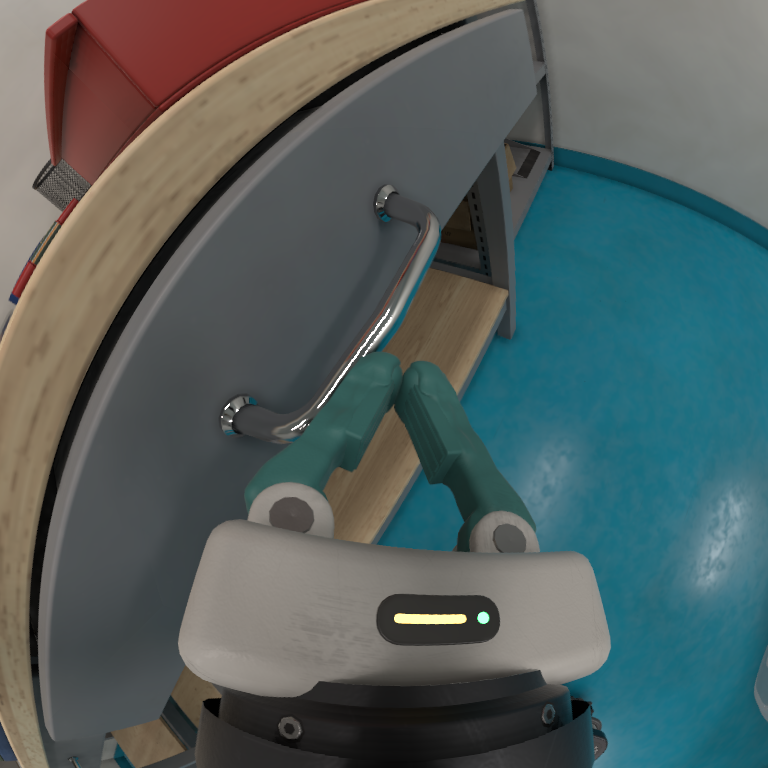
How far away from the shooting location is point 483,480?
0.08m

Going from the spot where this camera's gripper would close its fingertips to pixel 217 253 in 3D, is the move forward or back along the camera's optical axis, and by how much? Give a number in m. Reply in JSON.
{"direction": "back", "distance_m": 0.026}

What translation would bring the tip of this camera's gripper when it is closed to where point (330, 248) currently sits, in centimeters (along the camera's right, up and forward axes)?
(-3.0, 6.0, 1.6)

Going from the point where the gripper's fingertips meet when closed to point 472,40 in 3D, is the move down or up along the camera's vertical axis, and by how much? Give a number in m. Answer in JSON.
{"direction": "up", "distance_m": 0.245}

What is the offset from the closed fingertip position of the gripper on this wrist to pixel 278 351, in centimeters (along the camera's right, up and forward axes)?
(-5.2, 1.3, 1.7)

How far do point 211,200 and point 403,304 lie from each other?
452 mm

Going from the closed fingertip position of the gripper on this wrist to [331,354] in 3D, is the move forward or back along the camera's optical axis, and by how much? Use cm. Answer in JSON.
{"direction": "forward", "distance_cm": 4.8}

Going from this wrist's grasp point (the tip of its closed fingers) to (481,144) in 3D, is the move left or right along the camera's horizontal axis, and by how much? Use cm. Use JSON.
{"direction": "right", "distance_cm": 7.3}

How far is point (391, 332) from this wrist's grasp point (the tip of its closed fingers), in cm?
1.8

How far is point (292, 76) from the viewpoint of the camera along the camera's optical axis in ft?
0.31

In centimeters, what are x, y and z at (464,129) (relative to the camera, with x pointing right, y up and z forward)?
(5.7, 18.0, 17.8)

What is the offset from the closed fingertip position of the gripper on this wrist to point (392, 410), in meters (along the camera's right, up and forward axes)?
(0.013, -0.058, 0.575)

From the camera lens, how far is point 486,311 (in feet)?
2.32

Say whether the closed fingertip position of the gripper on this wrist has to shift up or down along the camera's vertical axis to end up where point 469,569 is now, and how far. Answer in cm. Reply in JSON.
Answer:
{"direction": "down", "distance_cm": 3.2}

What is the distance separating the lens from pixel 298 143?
0.326ft

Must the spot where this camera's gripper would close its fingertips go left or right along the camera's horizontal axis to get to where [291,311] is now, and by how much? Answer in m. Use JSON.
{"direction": "left", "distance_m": 0.046}

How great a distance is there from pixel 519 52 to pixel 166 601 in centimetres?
52.6

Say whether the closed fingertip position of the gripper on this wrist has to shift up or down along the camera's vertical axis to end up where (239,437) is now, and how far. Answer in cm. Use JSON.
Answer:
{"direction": "down", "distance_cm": 2.6}

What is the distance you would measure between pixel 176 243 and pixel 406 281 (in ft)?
1.41

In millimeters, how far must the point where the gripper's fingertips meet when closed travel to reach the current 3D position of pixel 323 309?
56
